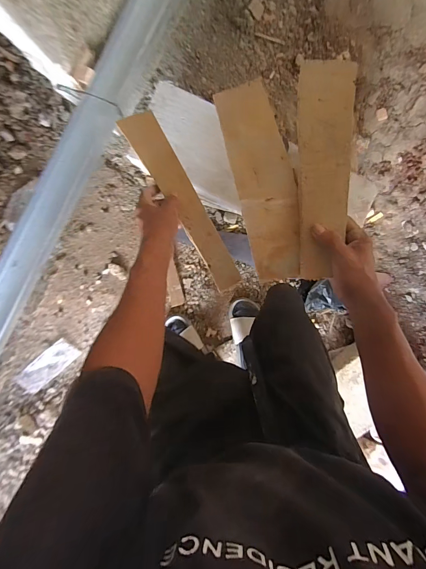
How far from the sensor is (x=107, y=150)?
875mm

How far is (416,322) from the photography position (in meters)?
0.97

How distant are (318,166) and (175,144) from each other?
1.403 ft

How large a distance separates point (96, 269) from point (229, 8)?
874mm

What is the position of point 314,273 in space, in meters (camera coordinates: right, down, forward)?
(0.138, -0.018, 0.409)

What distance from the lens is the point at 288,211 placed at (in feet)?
1.34

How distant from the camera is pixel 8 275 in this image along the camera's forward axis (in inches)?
25.50

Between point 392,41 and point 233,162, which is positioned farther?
point 392,41

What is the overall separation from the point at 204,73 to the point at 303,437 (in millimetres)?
957

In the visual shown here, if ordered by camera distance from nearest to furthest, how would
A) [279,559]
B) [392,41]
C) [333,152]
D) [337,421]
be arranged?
[279,559] < [333,152] < [337,421] < [392,41]

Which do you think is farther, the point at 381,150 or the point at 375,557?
the point at 381,150

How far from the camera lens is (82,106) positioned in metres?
0.58

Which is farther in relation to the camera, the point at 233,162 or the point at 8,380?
the point at 8,380

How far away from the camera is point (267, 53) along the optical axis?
87.5cm

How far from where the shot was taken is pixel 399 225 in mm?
948

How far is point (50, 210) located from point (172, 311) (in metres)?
0.48

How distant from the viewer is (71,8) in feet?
1.48

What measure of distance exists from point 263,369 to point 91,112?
593mm

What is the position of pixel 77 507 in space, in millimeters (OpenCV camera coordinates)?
(-104, 170, 267)

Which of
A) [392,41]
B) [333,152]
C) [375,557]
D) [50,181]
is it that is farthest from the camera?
[392,41]

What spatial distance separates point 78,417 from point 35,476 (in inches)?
1.93

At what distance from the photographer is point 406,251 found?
0.96 meters

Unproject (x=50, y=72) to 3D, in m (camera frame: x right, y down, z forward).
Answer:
(-0.297, -0.393, 0.547)
